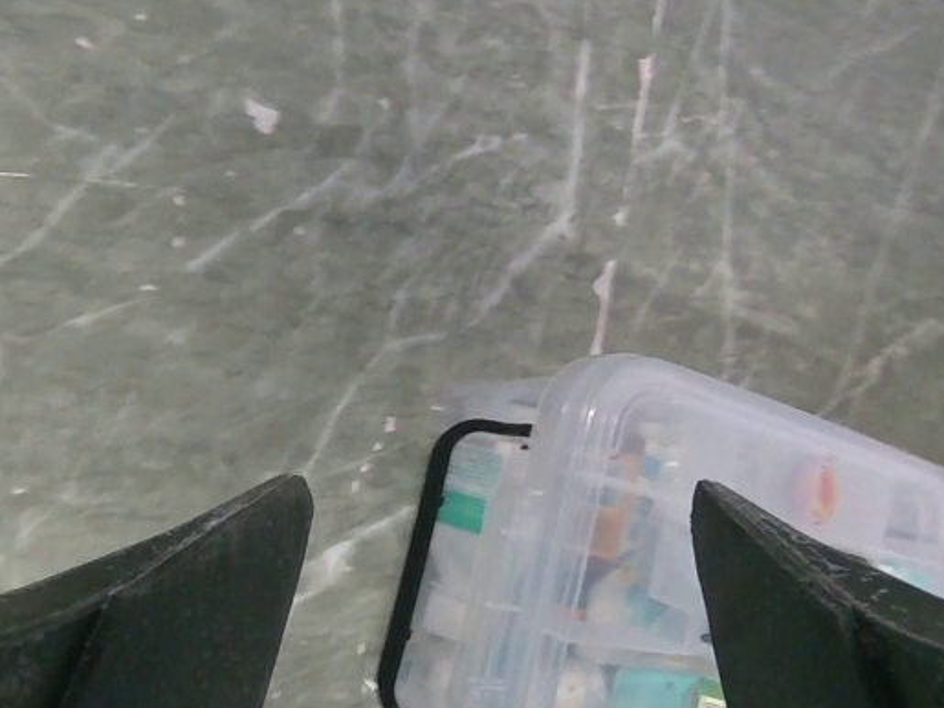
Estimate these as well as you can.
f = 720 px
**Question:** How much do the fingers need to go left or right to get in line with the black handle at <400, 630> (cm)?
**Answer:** left 5.8 cm

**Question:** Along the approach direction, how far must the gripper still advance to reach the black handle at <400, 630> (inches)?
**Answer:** 1.9 in

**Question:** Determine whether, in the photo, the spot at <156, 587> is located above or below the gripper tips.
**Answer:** below

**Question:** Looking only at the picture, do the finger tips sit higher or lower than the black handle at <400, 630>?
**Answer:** higher

